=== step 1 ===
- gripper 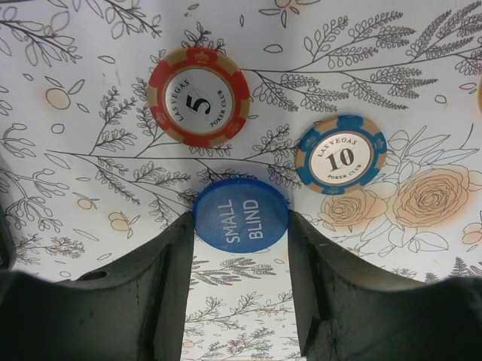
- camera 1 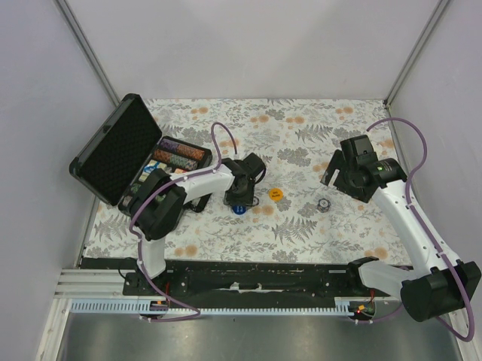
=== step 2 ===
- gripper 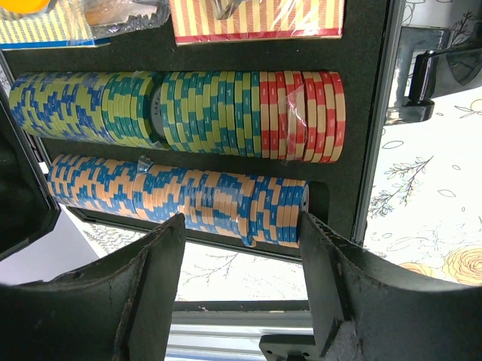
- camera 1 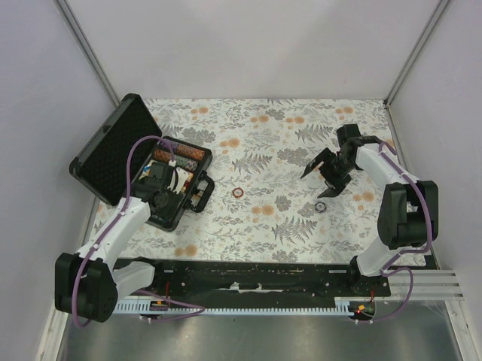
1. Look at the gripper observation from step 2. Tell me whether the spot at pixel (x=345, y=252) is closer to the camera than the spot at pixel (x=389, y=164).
yes
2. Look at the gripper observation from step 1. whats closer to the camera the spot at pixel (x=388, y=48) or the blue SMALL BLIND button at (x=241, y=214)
the spot at pixel (x=388, y=48)
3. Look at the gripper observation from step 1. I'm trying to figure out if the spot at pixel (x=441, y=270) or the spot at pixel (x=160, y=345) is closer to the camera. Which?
the spot at pixel (x=160, y=345)
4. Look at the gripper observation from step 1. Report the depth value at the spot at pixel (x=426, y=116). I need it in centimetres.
12.2 cm
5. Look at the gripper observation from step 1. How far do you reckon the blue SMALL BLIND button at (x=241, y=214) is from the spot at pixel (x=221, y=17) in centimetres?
8.5 cm
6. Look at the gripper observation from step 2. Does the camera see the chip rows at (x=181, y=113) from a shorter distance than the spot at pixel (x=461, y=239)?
yes
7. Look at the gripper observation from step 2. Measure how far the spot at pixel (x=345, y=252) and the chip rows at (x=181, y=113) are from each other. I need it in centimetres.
8.7 cm
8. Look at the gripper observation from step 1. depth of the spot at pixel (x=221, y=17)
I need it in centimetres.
10.0 cm
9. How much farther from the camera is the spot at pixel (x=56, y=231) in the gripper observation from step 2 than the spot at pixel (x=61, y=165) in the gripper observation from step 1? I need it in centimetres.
20.8 cm
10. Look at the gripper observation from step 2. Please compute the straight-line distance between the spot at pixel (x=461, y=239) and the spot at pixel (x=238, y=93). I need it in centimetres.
17.3 cm
